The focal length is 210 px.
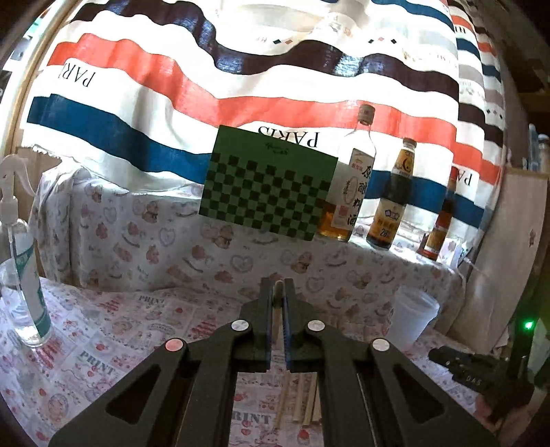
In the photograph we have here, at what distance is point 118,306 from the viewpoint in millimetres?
259

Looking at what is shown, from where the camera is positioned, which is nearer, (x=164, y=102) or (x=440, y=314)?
(x=164, y=102)

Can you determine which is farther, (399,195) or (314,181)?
(399,195)

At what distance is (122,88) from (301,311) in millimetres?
414

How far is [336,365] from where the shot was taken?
58 millimetres

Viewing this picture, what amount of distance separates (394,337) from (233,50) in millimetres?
638

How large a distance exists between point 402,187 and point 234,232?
33.6 centimetres

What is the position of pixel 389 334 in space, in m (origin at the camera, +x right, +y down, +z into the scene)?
(0.213, 0.192, 0.311)

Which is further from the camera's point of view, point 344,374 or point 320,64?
point 320,64

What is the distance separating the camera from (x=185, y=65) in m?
0.257

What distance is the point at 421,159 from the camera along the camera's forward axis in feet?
1.147

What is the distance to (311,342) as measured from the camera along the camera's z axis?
0.072m

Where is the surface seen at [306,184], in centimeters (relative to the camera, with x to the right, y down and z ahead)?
(4.6, -6.3, 29.0)

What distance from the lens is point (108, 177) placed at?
26.5cm

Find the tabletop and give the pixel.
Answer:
(102, 344)

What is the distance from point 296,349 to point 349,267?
0.319 meters

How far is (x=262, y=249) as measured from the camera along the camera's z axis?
0.330 meters

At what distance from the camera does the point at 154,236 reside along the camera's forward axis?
1.031ft
